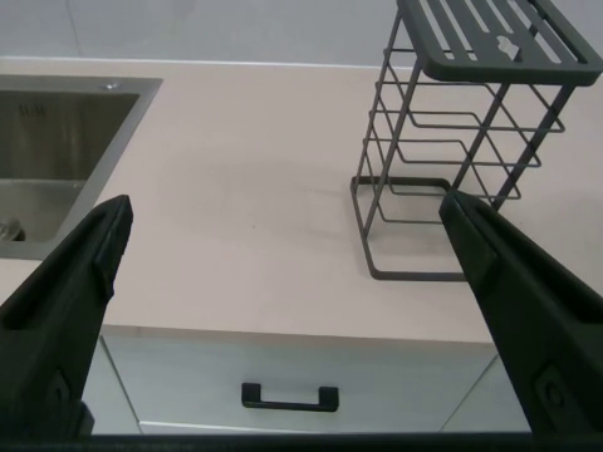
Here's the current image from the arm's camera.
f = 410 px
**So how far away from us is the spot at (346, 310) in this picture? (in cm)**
about 36.1cm

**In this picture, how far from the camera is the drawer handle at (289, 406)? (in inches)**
about 16.8in

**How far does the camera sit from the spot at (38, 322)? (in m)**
about 0.077m

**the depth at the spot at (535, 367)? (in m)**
about 0.091m

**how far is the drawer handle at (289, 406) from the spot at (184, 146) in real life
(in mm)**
about 342mm

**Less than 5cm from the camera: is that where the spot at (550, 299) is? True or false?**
false

